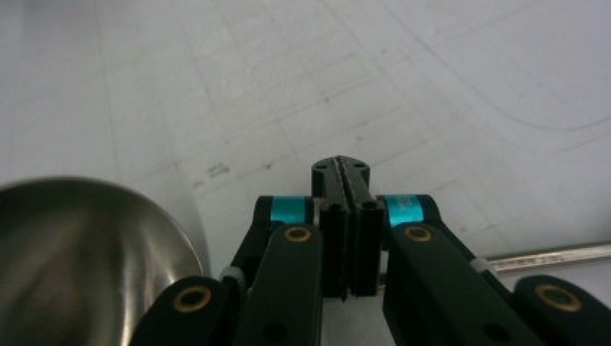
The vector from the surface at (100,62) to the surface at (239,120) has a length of 98 millimetres.
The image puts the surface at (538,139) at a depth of 117 millimetres.
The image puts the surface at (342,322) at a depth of 94 millimetres.
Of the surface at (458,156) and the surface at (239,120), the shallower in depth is the surface at (458,156).
